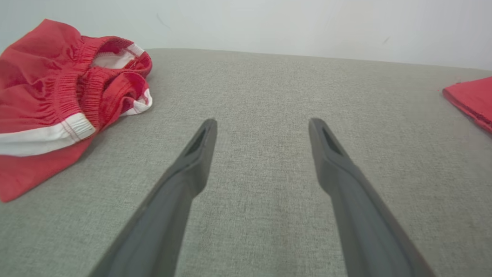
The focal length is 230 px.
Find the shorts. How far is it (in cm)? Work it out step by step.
Position in the image: (50, 95)
Edge pixels: (13, 43), (88, 146)
Size in the image = sqrt((88 - 13)^2 + (146 - 43)^2) = 127 px
Real size ≈ 12.0 cm
Depth = focal length * real size / size in the image = 230 * 12.0 / 127 = 21.7 cm
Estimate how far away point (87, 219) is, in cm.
17.2
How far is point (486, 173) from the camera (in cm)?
20.2
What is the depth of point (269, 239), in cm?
16.3
